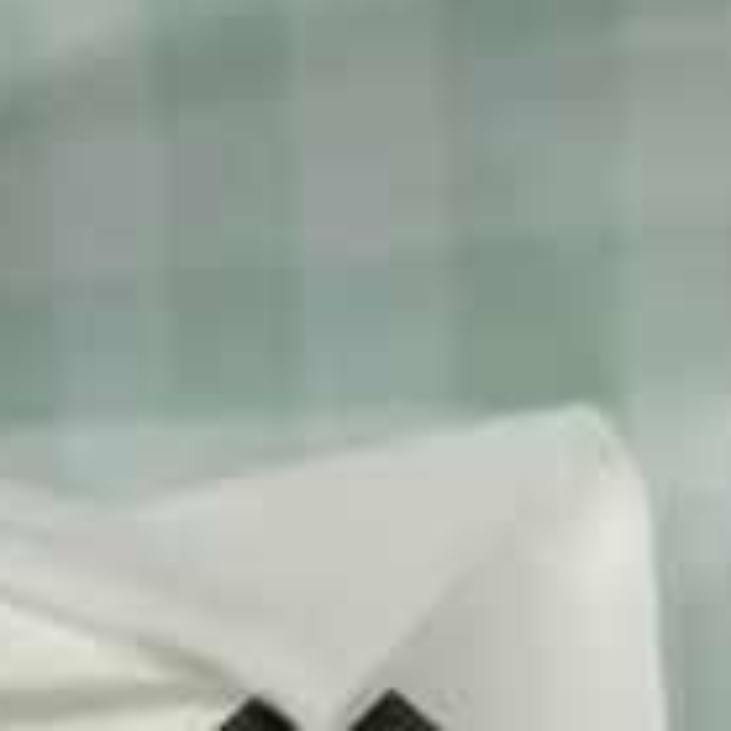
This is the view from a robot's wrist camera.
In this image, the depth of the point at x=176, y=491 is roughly 12.3in.
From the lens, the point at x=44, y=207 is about 12.8in away.
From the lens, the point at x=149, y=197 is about 12.1in away.
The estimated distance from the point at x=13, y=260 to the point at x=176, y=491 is 3.2in.
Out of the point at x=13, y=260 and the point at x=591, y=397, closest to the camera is the point at x=591, y=397.
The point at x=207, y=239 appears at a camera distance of 11.8in.
